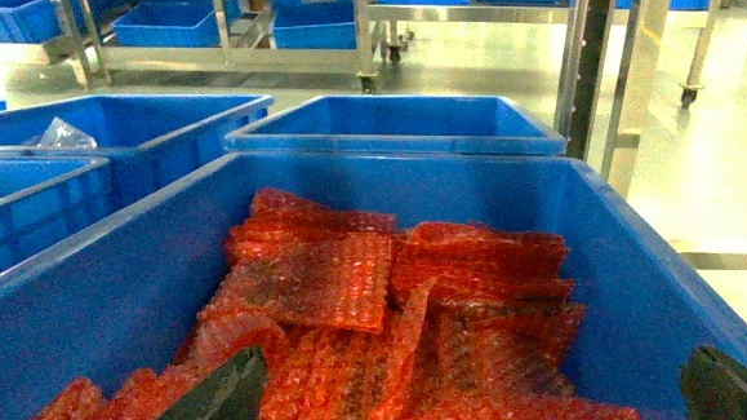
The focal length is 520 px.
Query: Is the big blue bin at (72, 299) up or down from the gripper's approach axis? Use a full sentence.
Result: In the tool frame, pointing straight at the big blue bin at (72, 299) requires the gripper to move down.
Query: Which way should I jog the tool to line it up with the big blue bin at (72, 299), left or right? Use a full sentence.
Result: To reach the big blue bin at (72, 299), the hand has to go left.
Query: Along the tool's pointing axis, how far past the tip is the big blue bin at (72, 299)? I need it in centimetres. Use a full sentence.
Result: The big blue bin at (72, 299) lies ahead of the gripper tips, along the gripper axis, by 14.9 centimeters.
